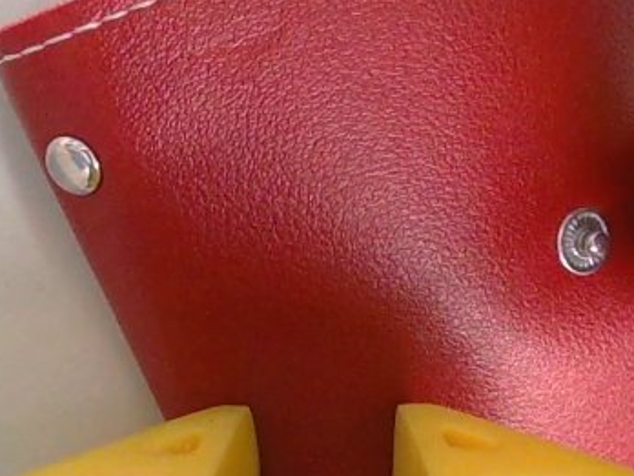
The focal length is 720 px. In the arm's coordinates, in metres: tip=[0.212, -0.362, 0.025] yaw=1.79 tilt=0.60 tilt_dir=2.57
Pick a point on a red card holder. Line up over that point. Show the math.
Red card holder: pixel (350, 112)
Where the gripper would land: (320, 437)
Error right in the image: about 0.000 m
Error up in the image: about 0.042 m
Image right, in the arm's axes = (cos(yaw), sin(yaw)) = (cos(1.79), sin(1.79)) = (-0.217, 0.976)
Image up, in the arm's axes = (-sin(yaw), cos(yaw)) = (-0.976, -0.217)
Move = error right * image right + error up * image up = 0.000 * (-0.217, 0.976) + 0.042 * (-0.976, -0.217) = (-0.041, -0.009) m
Goal = tip + move = (0.212, -0.362) + (-0.041, -0.009) = (0.171, -0.371) m
Length of the move = sqrt((-0.041)^2 + (-0.009)^2) = 0.042 m
Lined up before moving (within 0.02 m)? 0.042 >= 0.02, so no
